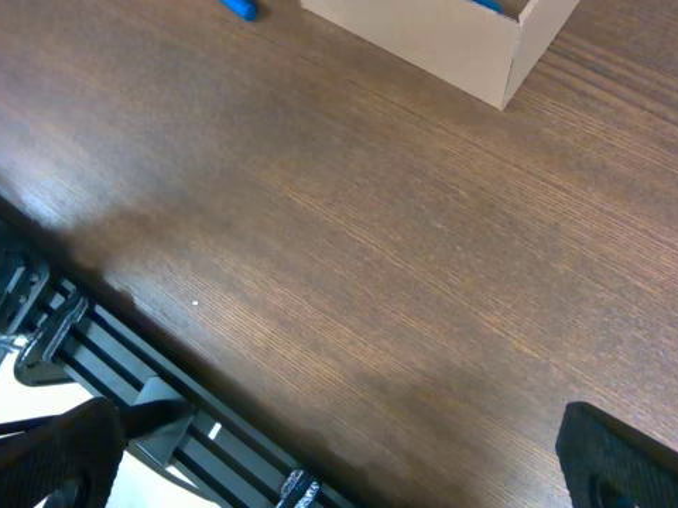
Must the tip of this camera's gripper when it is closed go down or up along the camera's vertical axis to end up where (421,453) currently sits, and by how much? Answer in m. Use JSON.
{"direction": "down", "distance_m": 0.100}

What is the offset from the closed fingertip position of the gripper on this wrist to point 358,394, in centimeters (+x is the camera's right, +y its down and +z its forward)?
(1.3, 6.5, 22.9)

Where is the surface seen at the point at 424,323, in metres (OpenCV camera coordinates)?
(0.060, 0.049, 0.320)

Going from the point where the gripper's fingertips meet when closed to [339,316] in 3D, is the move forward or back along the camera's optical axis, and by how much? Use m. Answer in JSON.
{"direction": "forward", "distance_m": 0.241}

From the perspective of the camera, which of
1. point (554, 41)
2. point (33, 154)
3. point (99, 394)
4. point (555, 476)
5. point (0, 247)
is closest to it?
point (555, 476)

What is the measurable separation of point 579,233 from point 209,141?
294 mm

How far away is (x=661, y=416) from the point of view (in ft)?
0.908

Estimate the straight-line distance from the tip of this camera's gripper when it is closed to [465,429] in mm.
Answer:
239

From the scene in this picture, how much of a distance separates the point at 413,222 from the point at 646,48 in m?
0.201

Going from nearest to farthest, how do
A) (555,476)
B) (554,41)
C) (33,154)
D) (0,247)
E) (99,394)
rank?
1. (555,476)
2. (554,41)
3. (99,394)
4. (0,247)
5. (33,154)

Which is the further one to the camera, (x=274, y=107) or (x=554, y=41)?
(x=274, y=107)

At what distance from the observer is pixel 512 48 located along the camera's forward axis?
0.262 metres

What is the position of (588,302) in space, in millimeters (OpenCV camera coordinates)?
(163, 32, 297)

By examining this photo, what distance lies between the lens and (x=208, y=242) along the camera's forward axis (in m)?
0.371

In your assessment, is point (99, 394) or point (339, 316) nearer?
point (339, 316)

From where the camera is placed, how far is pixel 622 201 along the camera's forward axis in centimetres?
30.2

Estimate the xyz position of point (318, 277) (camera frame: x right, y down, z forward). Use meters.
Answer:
(-0.015, 0.017, 0.344)

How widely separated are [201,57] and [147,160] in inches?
4.04

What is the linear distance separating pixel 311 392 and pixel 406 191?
0.163 m

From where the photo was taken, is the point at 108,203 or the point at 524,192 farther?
the point at 108,203

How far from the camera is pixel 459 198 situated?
329 millimetres

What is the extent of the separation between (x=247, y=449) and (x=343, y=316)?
11.6 cm

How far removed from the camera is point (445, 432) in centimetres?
30.6

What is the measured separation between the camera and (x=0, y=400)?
39.8 cm

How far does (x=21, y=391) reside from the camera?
0.395 meters

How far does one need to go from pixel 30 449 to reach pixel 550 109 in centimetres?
34.7

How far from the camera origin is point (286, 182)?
36.3 cm
